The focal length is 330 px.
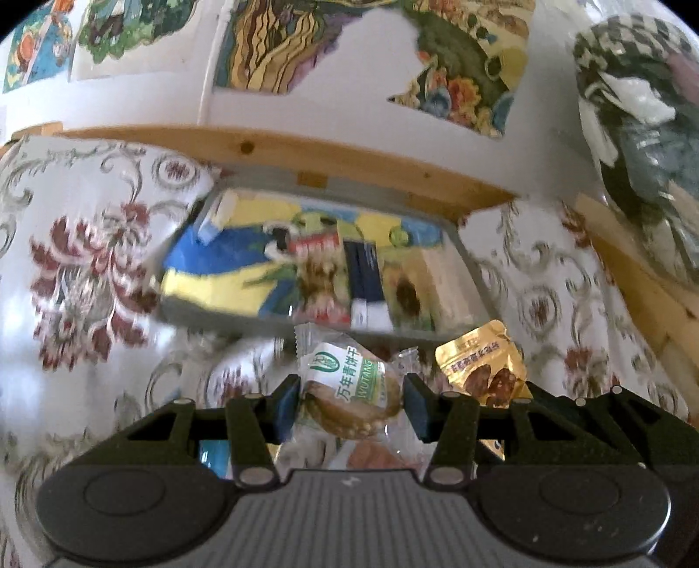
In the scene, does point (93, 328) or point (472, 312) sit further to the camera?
point (472, 312)

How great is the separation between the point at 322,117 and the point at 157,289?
1.295ft

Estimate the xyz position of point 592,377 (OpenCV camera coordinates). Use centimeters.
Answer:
(26.0, 8.0, 27.4)

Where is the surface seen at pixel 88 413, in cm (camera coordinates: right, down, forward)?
(-22.1, 9.2, 19.2)

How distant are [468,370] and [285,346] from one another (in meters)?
0.178

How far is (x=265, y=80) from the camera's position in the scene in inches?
16.69

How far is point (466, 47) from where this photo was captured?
0.422m

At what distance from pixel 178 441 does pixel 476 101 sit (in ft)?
2.143

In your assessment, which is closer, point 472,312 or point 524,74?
point 472,312

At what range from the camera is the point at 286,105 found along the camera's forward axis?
1.501 ft

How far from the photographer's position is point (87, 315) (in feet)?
0.747

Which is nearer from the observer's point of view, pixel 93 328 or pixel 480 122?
pixel 93 328

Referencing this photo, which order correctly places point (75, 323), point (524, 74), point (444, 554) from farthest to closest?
point (524, 74)
point (75, 323)
point (444, 554)

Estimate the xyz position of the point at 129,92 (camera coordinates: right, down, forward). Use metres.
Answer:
(-0.389, -0.368, 0.371)

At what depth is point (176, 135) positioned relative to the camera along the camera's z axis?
0.388m

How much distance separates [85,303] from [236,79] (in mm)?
413

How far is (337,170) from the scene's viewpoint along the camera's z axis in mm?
473

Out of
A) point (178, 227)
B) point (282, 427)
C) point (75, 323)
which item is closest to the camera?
point (282, 427)

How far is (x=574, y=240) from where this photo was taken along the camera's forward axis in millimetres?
386

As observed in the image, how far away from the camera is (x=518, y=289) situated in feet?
1.316

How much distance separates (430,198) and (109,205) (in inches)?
18.77

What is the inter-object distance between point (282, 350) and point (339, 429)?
18.2cm

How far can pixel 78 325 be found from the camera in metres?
0.217
